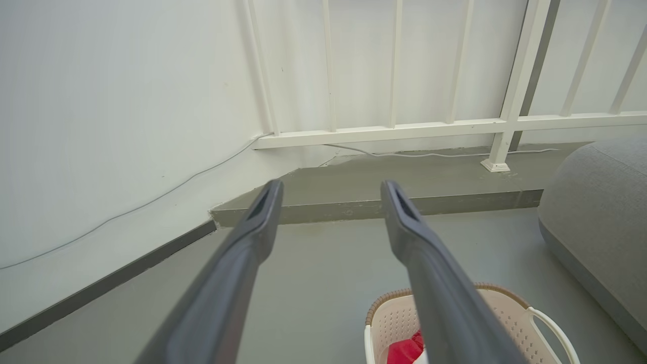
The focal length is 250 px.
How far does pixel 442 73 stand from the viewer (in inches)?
37.90

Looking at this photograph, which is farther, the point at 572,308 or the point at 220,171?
the point at 220,171

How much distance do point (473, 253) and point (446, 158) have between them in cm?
44.0

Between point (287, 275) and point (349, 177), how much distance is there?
424 millimetres

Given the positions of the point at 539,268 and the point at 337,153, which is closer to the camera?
the point at 539,268

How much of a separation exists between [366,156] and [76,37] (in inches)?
36.61

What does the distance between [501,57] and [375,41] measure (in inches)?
19.88

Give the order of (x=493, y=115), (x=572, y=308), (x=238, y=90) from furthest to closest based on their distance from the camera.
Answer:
(x=493, y=115), (x=238, y=90), (x=572, y=308)

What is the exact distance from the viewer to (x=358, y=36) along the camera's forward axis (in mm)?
891

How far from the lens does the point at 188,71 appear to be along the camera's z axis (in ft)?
2.07

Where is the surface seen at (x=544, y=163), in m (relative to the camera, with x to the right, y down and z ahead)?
(0.839, -0.037, 0.902)

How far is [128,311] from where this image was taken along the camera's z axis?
1.972ft

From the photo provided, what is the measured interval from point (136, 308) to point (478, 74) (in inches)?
54.03

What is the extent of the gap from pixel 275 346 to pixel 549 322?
49.2cm

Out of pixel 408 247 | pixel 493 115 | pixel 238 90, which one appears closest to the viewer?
pixel 408 247

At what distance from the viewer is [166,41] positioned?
576mm

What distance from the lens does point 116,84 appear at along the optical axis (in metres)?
0.54

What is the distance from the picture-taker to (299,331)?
0.53 m

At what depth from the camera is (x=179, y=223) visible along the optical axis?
75.1cm

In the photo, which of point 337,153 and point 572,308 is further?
point 337,153

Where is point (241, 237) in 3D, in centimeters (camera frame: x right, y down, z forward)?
(-2.6, 2.0, 7.8)

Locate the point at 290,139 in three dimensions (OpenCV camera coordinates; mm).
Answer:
(-104, -112, 824)

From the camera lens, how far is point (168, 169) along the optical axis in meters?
0.68
